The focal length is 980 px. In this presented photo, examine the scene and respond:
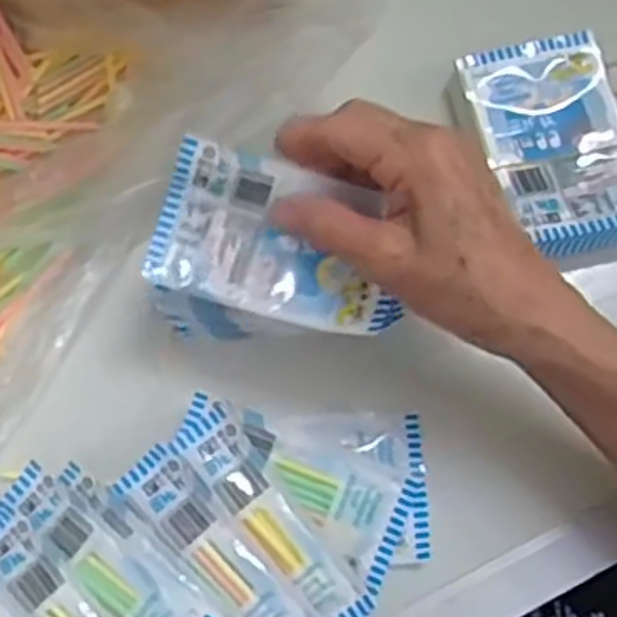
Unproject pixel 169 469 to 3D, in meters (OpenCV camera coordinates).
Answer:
(-0.059, 0.068, 0.422)

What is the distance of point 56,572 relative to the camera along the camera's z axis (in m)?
0.410

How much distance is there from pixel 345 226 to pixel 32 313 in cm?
16.5

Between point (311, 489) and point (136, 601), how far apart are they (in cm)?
8.5

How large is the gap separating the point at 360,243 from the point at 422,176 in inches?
1.43

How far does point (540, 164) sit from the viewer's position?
46.1 cm

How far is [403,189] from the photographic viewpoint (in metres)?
0.363

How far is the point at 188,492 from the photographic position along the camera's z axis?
0.420 meters

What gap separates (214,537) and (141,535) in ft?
0.102

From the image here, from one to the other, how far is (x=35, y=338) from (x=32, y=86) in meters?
0.129

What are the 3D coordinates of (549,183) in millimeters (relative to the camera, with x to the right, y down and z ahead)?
(112, -59, 457)

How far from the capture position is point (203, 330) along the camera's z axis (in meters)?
0.455

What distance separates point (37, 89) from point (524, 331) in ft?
0.896

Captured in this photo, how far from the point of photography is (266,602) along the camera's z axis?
410 mm

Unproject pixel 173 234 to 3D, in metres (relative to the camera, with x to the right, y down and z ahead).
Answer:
(-0.057, -0.031, 0.409)

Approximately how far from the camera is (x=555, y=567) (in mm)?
419

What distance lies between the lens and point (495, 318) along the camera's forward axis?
14.25 inches

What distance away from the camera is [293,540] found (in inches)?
16.42
